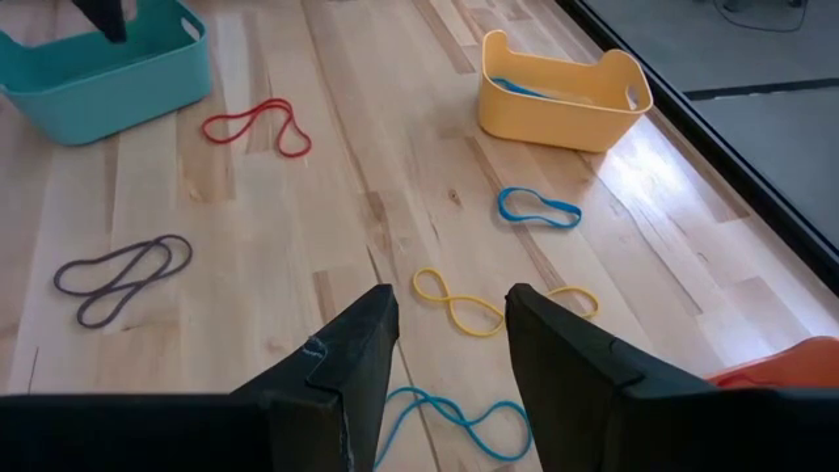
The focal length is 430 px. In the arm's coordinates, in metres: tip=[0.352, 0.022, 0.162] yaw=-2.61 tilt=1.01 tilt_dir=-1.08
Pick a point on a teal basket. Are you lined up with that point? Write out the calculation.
Teal basket: pixel (88, 85)
Going straight down, the gripper lands at: (412, 444)
Offset right in the image ≈ -0.249 m
Offset up in the image ≈ 0.222 m
Image right, in the arm's axes = (cos(yaw), sin(yaw)) = (cos(-2.61), sin(-2.61)) = (-0.862, -0.507)
Image up, in the arm's axes = (-sin(yaw), cos(yaw)) = (0.507, -0.862)
Move = offset right × image right + offset up × image up = -0.249 × (-0.862, -0.507) + 0.222 × (0.507, -0.862) = (0.327, -0.065) m
New position = tip + move = (0.352, 0.022) + (0.327, -0.065) = (0.679, -0.043) m
Distance to move = √(0.327² + (-0.065)²) = 0.333 m
Lined up (within 0.02 m)? 0.333 ≥ 0.02, so no
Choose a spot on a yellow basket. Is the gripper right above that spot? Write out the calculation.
Yellow basket: pixel (581, 122)
Going straight down, the gripper lands at: (412, 444)
Offset right in the image ≈ 0.143 m
Offset up in the image ≈ 0.255 m
Image right, in the arm's axes = (cos(yaw), sin(yaw)) = (cos(-2.61), sin(-2.61)) = (-0.862, -0.507)
Image up, in the arm's axes = (-sin(yaw), cos(yaw)) = (0.507, -0.862)
Move = offset right × image right + offset up × image up = 0.143 × (-0.862, -0.507) + 0.255 × (0.507, -0.862) = (0.006, -0.292) m
New position = tip + move = (0.352, 0.022) + (0.006, -0.292) = (0.358, -0.270) m
Distance to move = √(0.006² + (-0.292)²) = 0.292 m
Lined up (within 0.02 m)? 0.292 ≥ 0.02, so no
